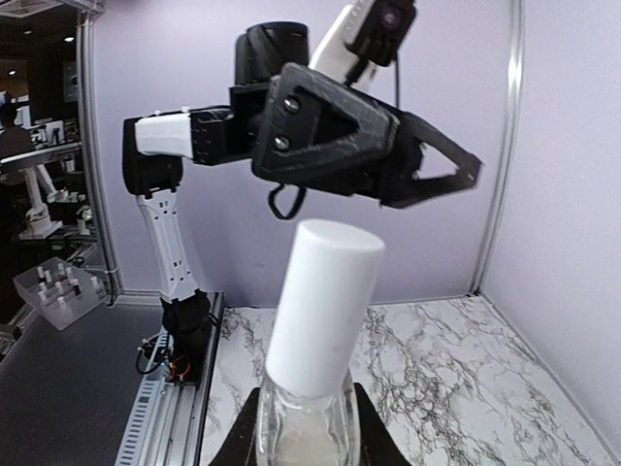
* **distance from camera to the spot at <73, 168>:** 85.5 cm
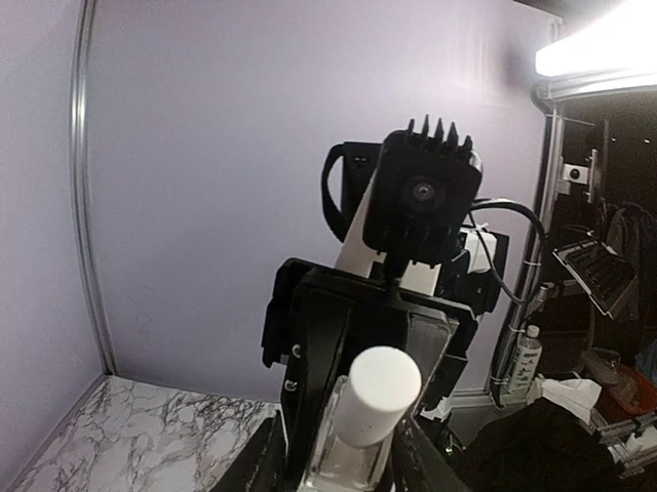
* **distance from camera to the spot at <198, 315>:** 73.2 cm
